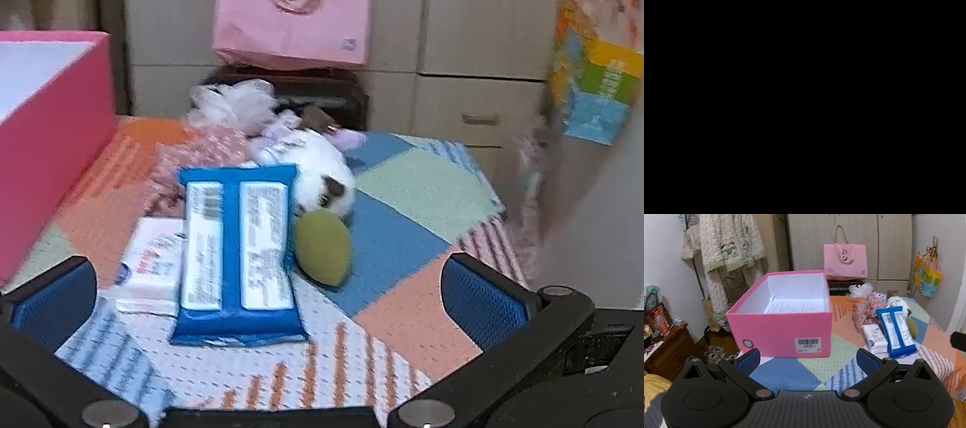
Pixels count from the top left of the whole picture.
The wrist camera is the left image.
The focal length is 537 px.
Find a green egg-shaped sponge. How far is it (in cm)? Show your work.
Position in the image: (322, 248)
Edge pixels: (322, 208), (322, 287)
Apparent size = 287 - 208 = 79 px
Actual size ≈ 5.5 cm
Distance from the camera = focal length * actual size / apparent size = 537 * 5.5 / 79 = 37.4 cm
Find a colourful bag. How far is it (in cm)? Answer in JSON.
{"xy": [599, 80], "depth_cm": 78.9}
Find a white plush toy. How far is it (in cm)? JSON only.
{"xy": [322, 173], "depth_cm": 38.1}
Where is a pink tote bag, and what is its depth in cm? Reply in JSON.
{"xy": [294, 9], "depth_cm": 107.7}
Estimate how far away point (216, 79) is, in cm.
114.2
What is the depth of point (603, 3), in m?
0.815
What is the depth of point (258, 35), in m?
1.085
